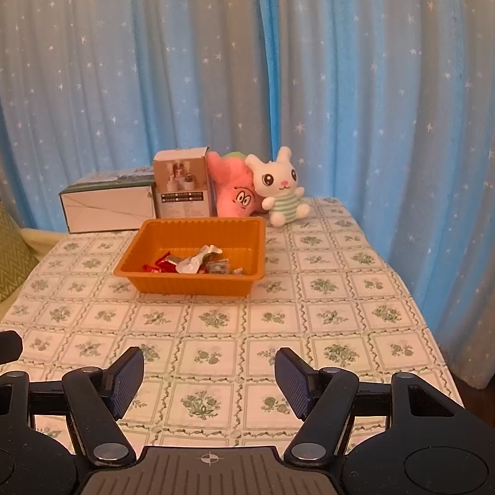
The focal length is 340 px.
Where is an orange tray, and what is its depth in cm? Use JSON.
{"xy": [241, 237], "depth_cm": 74.1}
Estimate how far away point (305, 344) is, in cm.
50.5
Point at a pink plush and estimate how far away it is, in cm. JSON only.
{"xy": [236, 196], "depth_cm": 84.6}
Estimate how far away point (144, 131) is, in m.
1.132
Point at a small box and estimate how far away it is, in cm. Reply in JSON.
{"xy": [106, 200], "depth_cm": 86.2}
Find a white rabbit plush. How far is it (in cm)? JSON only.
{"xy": [276, 178], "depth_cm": 79.2}
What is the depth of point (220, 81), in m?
0.927
